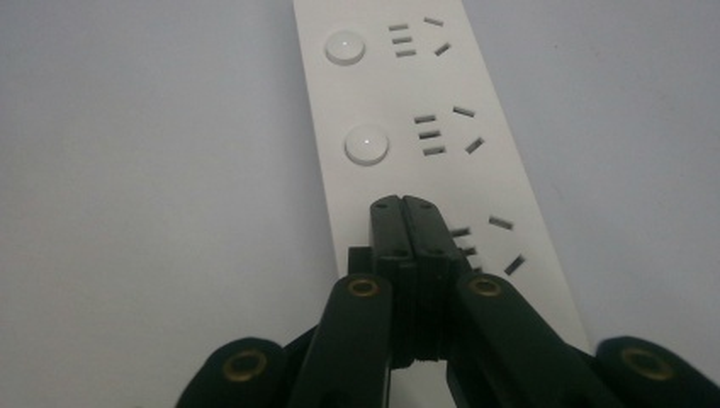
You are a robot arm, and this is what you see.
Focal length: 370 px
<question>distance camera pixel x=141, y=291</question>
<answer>14.2 cm from the camera.</answer>
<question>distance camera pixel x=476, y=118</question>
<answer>13.7 cm from the camera.</answer>
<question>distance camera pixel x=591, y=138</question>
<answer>17.1 cm from the camera.</answer>
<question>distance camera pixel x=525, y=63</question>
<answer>18.5 cm from the camera.</answer>
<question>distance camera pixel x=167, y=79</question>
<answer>17.7 cm from the camera.</answer>
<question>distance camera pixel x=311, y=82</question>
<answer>14.3 cm from the camera.</answer>
